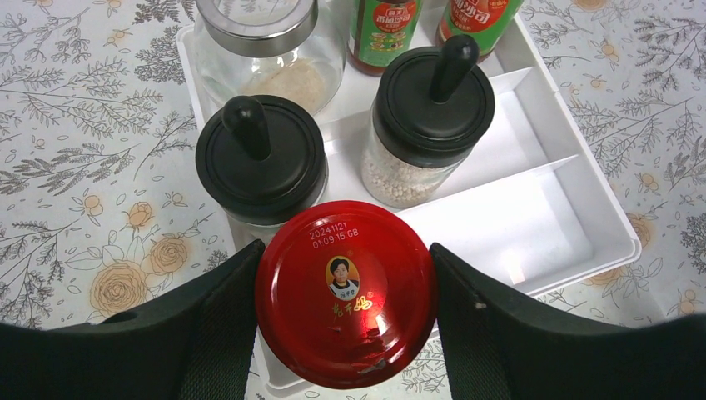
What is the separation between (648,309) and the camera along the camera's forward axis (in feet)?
0.906

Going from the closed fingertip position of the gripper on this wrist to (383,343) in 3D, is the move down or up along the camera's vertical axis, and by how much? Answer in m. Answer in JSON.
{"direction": "down", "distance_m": 0.028}

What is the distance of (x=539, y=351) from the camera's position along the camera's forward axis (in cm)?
6.3

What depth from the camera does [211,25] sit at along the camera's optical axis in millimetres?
195

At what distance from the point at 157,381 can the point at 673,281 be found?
366 millimetres

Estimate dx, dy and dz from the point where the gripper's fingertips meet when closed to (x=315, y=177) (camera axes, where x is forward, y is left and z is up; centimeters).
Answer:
(2.5, 1.7, 3.1)

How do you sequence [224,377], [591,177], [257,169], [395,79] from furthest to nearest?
[591,177], [395,79], [257,169], [224,377]

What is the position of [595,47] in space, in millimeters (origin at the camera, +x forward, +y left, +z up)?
(339, -231, 150)

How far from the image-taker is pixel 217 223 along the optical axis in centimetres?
27.2

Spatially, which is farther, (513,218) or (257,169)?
(513,218)

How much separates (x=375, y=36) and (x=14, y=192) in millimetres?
296

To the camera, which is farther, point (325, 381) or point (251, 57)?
point (251, 57)

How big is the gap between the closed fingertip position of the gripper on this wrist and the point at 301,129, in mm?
65

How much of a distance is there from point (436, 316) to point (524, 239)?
18.3 cm

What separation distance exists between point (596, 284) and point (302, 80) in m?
0.270

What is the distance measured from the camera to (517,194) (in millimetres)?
292

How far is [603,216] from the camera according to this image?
26.3 centimetres

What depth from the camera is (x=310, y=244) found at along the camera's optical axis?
0.418 feet

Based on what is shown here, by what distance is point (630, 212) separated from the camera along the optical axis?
0.297 metres

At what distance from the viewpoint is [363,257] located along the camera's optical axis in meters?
0.128

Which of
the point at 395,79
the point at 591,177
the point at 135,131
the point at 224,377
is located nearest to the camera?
the point at 224,377

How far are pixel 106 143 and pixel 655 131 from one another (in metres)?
0.471

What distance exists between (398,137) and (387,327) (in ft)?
0.320

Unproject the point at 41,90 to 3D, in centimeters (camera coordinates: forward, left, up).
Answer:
(29.1, 25.8, 9.3)

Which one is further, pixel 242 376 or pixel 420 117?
pixel 420 117

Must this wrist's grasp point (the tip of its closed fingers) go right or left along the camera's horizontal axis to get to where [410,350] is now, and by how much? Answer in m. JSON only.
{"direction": "right", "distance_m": 0.021}

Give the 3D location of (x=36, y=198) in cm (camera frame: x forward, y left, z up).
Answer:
(26.8, 24.2, 0.4)
